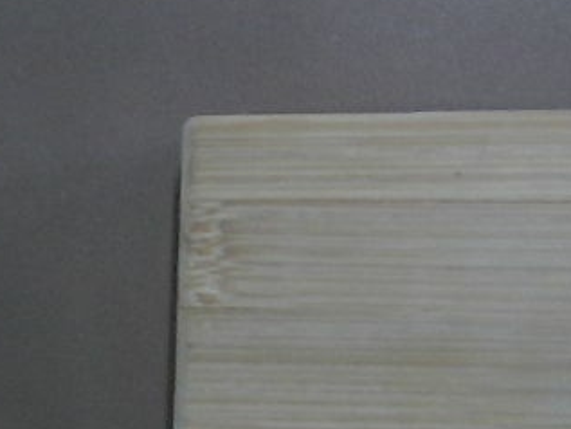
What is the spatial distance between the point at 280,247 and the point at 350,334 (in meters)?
0.024

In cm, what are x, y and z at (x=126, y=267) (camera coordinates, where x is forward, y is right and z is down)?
(19.3, -3.7, 1.2)

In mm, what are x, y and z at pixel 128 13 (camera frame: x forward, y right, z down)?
(206, -38, -48)

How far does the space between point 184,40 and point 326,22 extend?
34mm

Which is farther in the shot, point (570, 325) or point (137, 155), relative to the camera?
point (137, 155)

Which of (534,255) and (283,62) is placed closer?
(534,255)

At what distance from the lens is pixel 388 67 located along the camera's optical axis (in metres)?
0.201

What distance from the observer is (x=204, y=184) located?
0.593ft

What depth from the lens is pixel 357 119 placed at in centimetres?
18.2

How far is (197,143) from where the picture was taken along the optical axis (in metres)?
0.183

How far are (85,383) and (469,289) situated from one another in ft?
0.291

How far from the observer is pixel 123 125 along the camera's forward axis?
20.0 centimetres

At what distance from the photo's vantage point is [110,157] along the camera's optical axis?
199 mm

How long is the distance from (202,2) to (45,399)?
0.101 m

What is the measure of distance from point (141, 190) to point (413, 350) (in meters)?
0.074

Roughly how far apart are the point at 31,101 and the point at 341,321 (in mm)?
93

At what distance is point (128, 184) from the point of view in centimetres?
19.7

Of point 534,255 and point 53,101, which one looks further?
point 53,101

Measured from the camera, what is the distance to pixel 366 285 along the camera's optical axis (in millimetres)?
174

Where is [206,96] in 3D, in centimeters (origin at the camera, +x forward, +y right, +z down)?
(20.1, -1.9, -2.8)

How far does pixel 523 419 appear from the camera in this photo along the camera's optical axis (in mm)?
167
